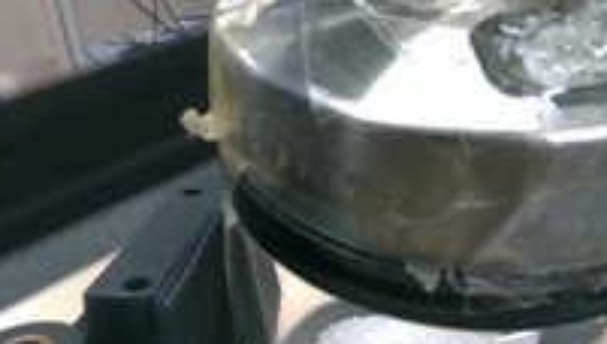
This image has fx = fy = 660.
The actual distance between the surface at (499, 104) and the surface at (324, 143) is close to 1.7 centimetres.
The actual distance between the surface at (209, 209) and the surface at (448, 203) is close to 4.4 centimetres.
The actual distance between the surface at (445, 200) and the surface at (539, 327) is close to 1.8 centimetres.
